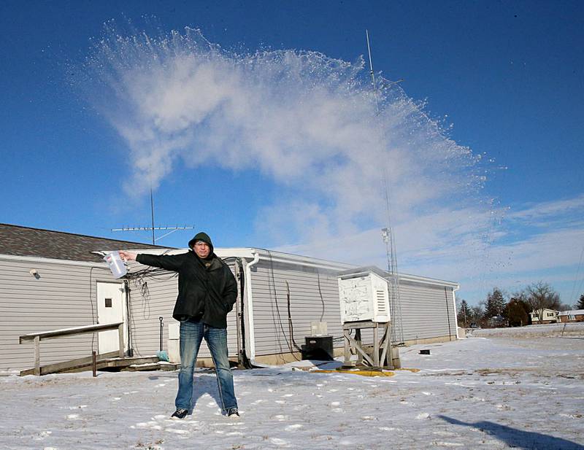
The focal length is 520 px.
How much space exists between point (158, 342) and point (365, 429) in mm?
10954

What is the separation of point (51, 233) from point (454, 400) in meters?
15.9

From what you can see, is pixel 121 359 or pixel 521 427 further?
pixel 121 359

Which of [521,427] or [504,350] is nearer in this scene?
[521,427]

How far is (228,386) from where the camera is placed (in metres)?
5.32

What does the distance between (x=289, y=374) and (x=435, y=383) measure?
2.77 metres

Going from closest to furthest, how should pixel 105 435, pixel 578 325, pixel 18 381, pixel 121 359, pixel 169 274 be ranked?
pixel 105 435 < pixel 18 381 < pixel 121 359 < pixel 169 274 < pixel 578 325

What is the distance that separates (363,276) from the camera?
1102 cm

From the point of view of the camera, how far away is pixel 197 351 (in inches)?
213

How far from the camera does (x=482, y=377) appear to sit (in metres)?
8.93

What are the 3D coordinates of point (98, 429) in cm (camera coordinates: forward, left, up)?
(470, 176, -187)

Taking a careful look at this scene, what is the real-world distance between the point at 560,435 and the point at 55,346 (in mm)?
13389

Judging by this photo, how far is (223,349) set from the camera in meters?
5.41

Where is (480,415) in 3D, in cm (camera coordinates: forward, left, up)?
(514, -188, -190)

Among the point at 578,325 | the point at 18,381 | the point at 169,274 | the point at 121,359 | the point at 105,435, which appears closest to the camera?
the point at 105,435

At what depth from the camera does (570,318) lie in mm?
79125

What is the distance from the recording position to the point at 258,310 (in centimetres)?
1383

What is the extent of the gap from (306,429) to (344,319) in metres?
6.59

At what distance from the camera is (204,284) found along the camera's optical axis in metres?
5.35

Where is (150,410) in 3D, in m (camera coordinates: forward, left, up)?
(5.75, 1.57, -2.08)

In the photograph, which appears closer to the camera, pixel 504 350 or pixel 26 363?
pixel 26 363

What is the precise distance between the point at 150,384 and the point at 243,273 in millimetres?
5630

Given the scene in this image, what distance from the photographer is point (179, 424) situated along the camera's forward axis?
5.02 meters
